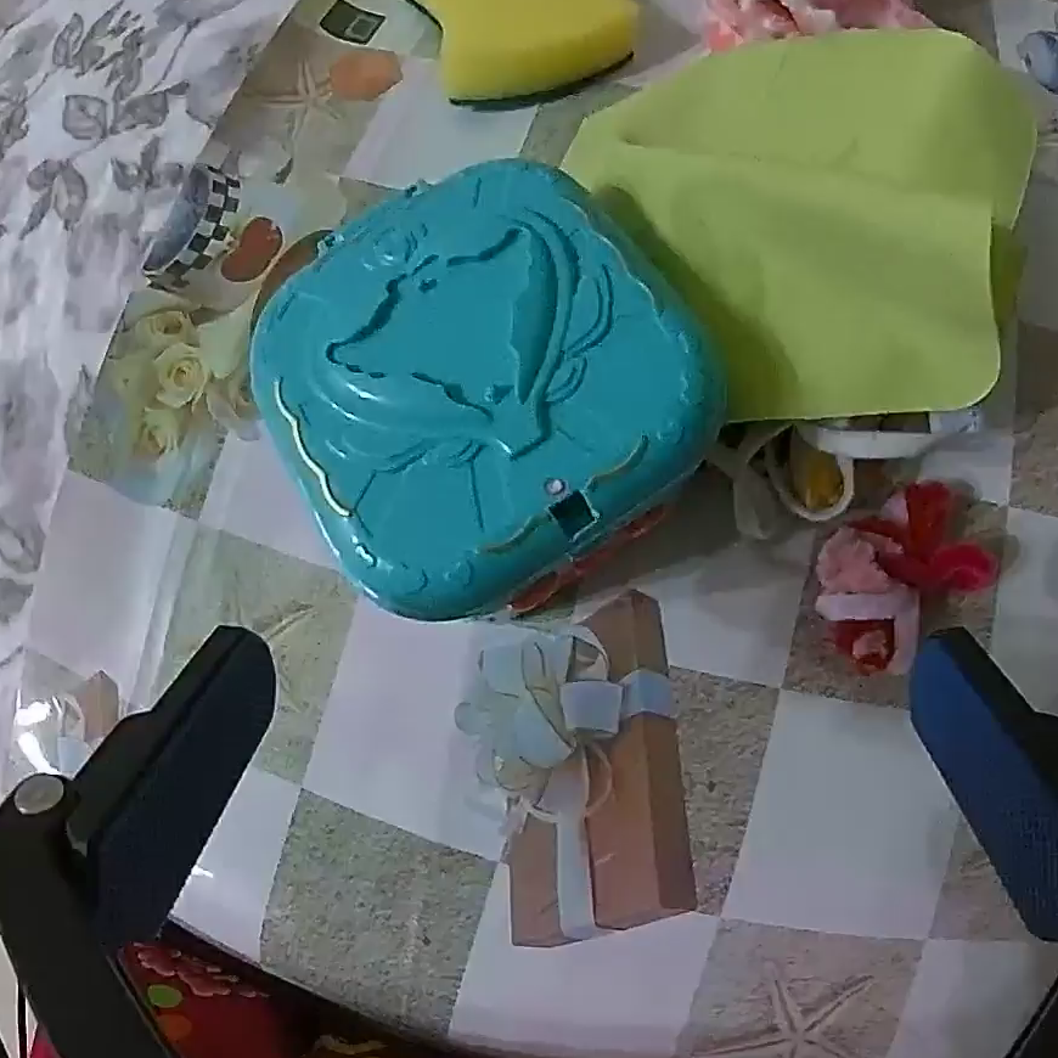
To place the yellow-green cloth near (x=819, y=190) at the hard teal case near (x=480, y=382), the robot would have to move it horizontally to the left in the image.
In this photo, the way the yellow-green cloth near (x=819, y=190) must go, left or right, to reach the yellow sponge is left.
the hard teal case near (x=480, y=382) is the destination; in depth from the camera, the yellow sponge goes closer
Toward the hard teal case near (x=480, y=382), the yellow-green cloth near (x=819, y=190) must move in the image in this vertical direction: down.
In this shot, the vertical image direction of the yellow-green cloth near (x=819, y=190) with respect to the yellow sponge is down.
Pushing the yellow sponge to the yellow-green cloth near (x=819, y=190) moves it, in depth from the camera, closer
